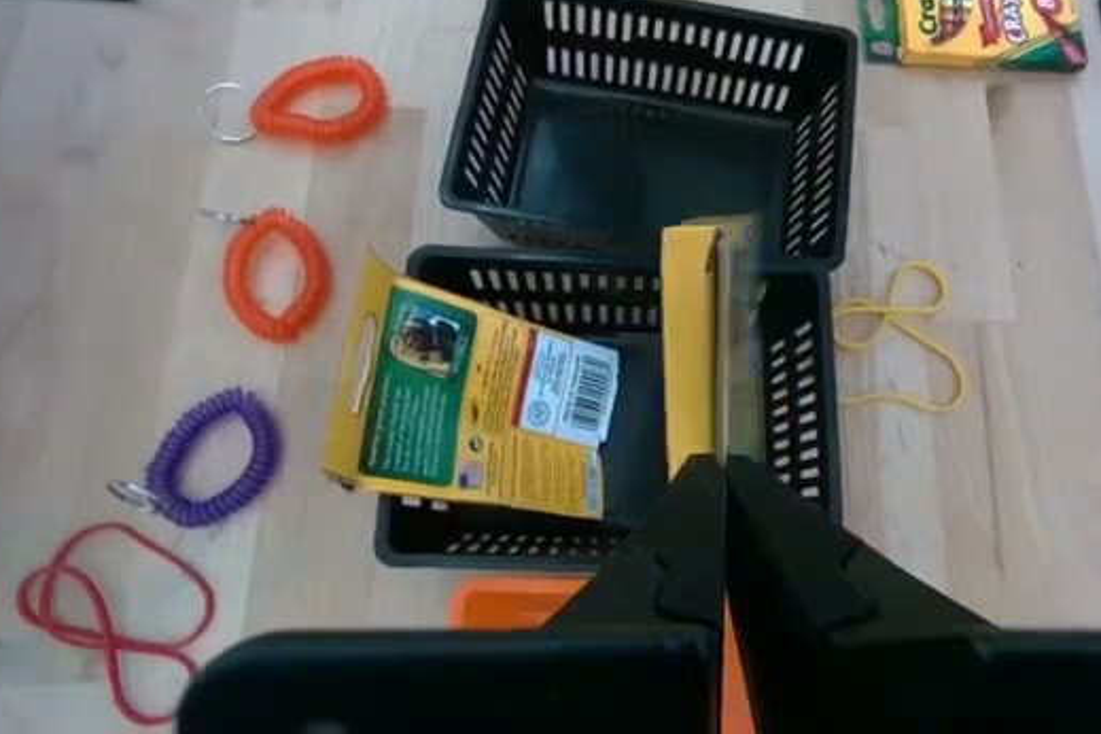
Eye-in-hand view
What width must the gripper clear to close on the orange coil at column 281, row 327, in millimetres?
about 46 mm
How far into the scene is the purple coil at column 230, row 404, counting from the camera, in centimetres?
about 27.7 cm
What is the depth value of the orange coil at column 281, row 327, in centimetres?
about 28.6 cm
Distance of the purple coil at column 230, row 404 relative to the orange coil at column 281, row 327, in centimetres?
about 3.6 cm
